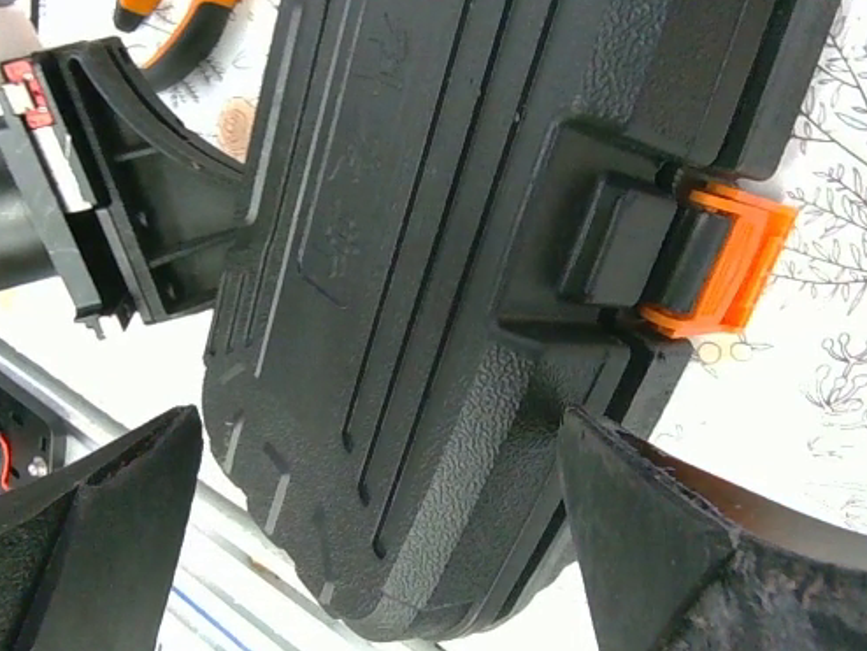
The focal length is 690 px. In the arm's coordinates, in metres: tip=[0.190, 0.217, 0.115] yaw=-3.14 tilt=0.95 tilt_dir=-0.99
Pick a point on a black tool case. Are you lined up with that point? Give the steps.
Black tool case: pixel (501, 79)
Spot straight below the gripper: (413, 406)
Gap right in the picture ≈ 0.020 m
Gap up in the picture ≈ 0.072 m
Picture right, in the arm's axes = (cos(yaw), sin(yaw)) = (cos(-3.14), sin(-3.14)) = (-1.000, -0.002)
Picture up, in the arm's axes = (-sin(yaw), cos(yaw)) = (0.002, -1.000)
Move = gap right × picture right + gap up × picture up = 0.020 × (-1.000, -0.002) + 0.072 × (0.002, -1.000) = (-0.020, -0.072) m
New position = tip + move = (0.190, 0.217) + (-0.020, -0.072) = (0.170, 0.145) m
Distance to move = √((-0.020)² + (-0.072)²) = 0.075 m
Lined up (within 0.02 m)? 0.075 ≥ 0.02, so no
